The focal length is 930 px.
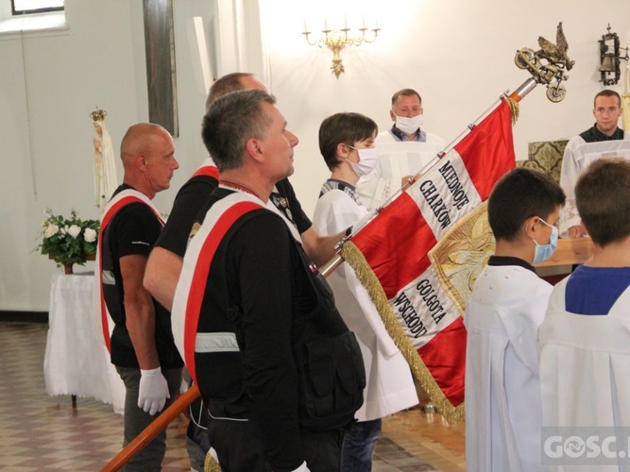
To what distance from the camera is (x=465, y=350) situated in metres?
3.59

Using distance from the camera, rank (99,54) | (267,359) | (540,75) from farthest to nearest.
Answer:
(99,54) > (540,75) > (267,359)

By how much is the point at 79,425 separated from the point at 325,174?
4.48m

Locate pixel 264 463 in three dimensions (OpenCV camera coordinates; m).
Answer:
(-0.12, 0.56, 2.30)

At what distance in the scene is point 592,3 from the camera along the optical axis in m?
9.65

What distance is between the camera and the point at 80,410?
7.12 m

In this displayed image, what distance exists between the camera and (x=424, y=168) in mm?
3714

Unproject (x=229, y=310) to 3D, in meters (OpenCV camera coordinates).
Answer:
(-0.21, 0.18, 2.27)

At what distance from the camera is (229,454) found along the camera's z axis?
2353 mm

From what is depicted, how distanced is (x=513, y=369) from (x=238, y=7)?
7581 mm

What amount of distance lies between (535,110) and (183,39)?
12.4 ft

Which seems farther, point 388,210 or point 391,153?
point 391,153

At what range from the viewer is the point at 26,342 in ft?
34.4

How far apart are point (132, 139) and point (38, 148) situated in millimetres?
8510

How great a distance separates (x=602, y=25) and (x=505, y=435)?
7718 mm

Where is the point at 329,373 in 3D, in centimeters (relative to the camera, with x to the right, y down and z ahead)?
(4, 34, 232)

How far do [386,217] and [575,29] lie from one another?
6.90m

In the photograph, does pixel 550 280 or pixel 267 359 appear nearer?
pixel 267 359

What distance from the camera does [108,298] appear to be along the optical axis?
12.4 ft

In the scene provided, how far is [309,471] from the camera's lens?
2.26 metres

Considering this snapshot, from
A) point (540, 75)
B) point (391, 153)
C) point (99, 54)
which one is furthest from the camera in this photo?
point (99, 54)

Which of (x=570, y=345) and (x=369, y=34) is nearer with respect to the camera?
(x=570, y=345)

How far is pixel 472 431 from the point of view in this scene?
2.99m
